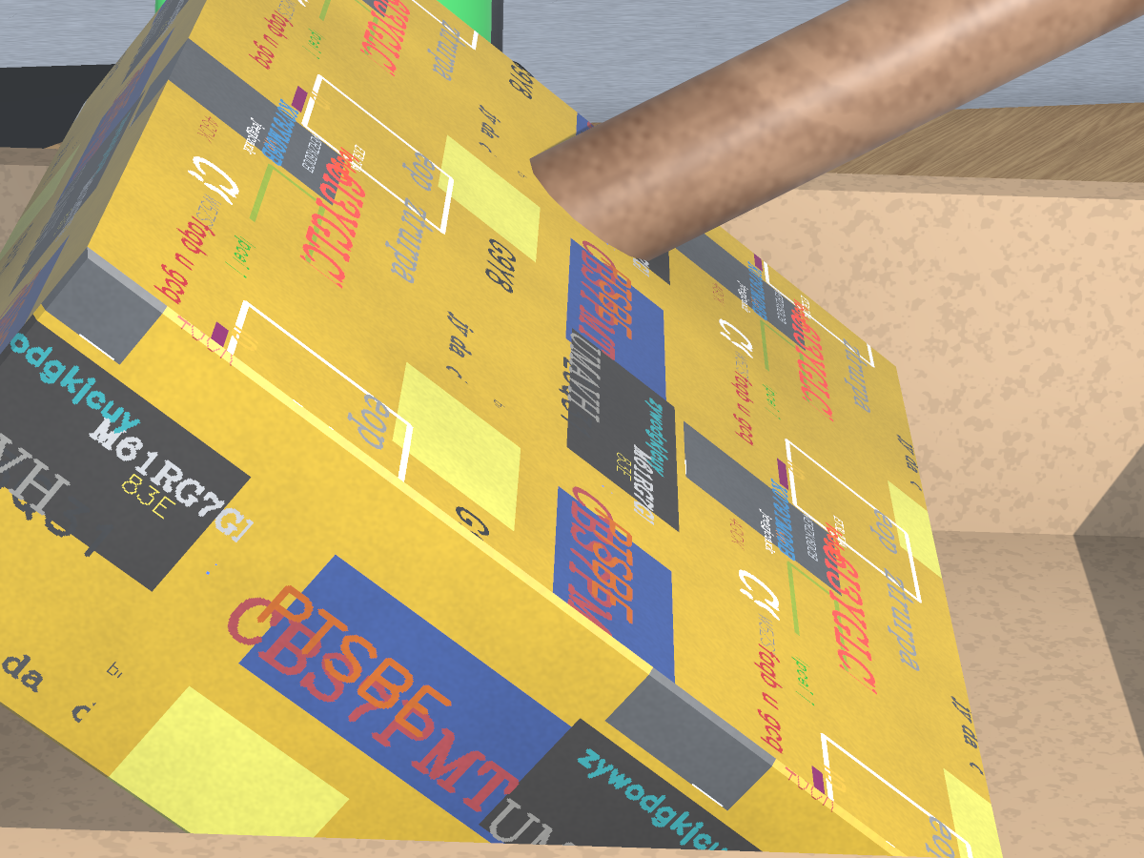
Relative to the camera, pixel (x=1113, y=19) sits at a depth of fifty centimetres.
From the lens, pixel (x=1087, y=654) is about fifty-five centimetres away.
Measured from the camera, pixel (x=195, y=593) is thirty-six centimetres away.
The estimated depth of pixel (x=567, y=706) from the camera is thirty-seven centimetres.
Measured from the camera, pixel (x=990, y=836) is forty centimetres away.
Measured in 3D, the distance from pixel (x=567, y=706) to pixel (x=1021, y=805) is fifteen centimetres.
